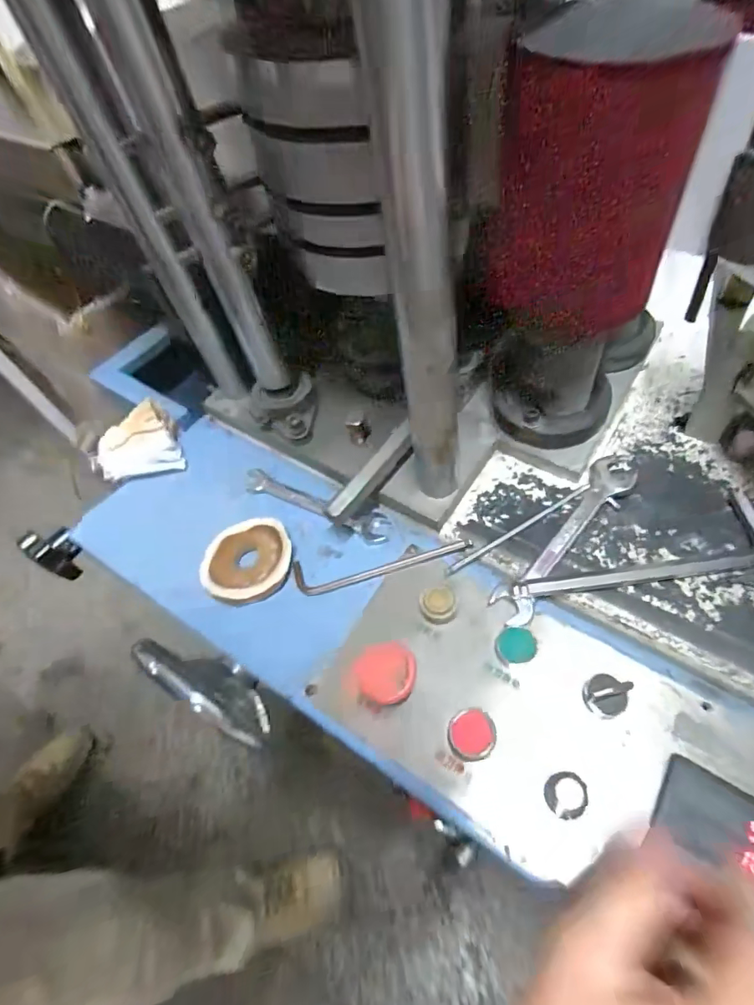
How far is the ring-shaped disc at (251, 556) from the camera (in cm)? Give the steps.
Edges: (201, 561), (292, 561)
Real size across the line of sight ≈ 7.4 cm
Size in the image = 292 − 201 = 91 px
Focal length ≈ 480 px
Depth = focal length × real size ÷ size in the image = 480 × 7.4 ÷ 91 = 39.0 cm
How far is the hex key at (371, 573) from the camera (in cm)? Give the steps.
Edges: (291, 572), (464, 551)
Real size across the line of sight ≈ 14.1 cm
Size in the image = √((464 − 291)² + (572 − 551)²) = 174 px
Depth = focal length × real size ÷ size in the image = 480 × 14.1 ÷ 174 = 38.9 cm
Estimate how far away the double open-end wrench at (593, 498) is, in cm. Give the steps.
Edges: (630, 463), (507, 624)
Real size across the line of sight ≈ 16.4 cm
Size in the image = √((630 − 507)² + (624 − 463)²) = 203 px
Depth = focal length × real size ÷ size in the image = 480 × 16.4 ÷ 203 = 38.8 cm
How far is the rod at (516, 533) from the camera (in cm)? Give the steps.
Edges: (447, 571), (588, 487)
Real size across the line of sight ≈ 13.5 cm
Size in the image = √((588 − 447)² + (571 − 487)²) = 164 px
Depth = focal length × real size ÷ size in the image = 480 × 13.5 ÷ 164 = 39.5 cm
